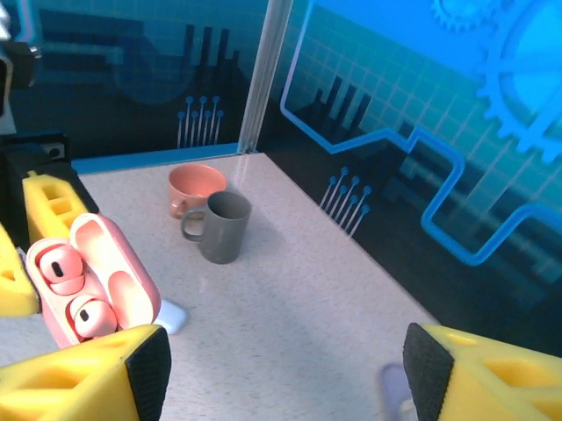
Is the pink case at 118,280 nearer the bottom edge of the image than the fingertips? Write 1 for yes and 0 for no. 0
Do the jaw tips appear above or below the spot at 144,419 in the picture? above
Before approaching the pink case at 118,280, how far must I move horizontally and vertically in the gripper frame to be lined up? 7.5 centimeters to the left / 2.2 centimeters down
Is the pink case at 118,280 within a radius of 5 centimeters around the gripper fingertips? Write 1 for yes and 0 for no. 0
